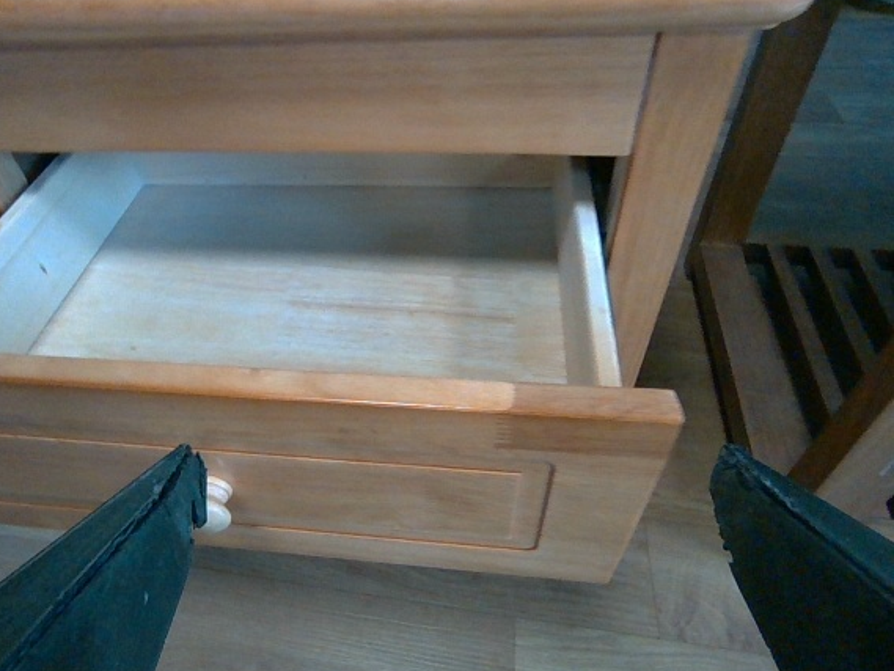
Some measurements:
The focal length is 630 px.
If you were moving the round knob instead, would you move it right or left, as the camera sees it, to put it dead centre? -> Right
Facing the lens head-on, would the round knob be off to your right or left? -> Right
